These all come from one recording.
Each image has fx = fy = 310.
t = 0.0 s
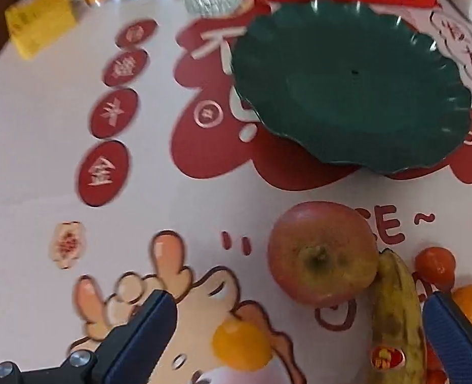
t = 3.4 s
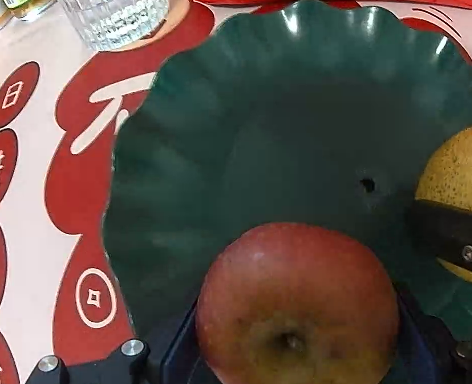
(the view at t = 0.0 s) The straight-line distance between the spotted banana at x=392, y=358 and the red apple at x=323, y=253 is 3.0 in.
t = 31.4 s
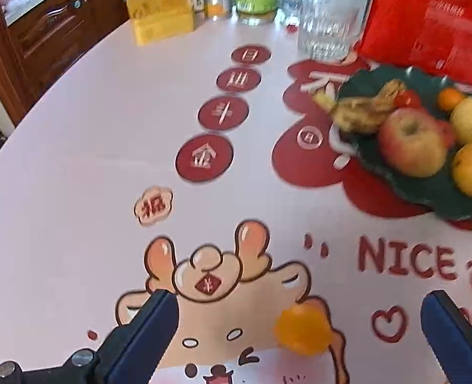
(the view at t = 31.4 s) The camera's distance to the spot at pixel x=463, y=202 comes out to 9.2 in.
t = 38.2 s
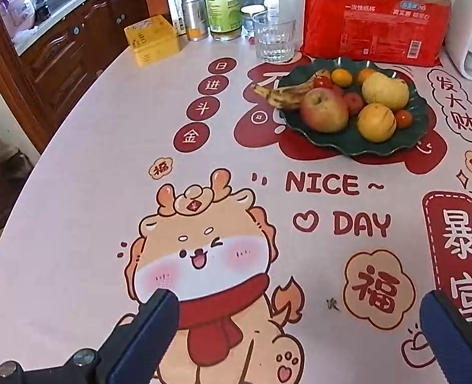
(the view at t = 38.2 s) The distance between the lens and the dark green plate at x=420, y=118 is 15.8 in.
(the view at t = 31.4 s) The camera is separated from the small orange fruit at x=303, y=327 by 6.9 in.
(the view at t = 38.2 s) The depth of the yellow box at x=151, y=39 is 23.8 in.
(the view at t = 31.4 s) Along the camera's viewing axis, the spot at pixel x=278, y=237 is 9.5 in out.
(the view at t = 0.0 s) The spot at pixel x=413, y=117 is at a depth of 9.8 in.
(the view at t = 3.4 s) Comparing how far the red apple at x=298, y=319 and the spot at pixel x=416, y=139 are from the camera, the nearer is the red apple at x=298, y=319.
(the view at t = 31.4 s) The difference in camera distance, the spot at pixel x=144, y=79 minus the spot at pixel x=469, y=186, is 6.5 in.
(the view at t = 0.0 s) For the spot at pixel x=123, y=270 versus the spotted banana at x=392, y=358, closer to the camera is the spotted banana at x=392, y=358.
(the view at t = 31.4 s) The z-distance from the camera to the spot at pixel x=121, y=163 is 11.8 in.
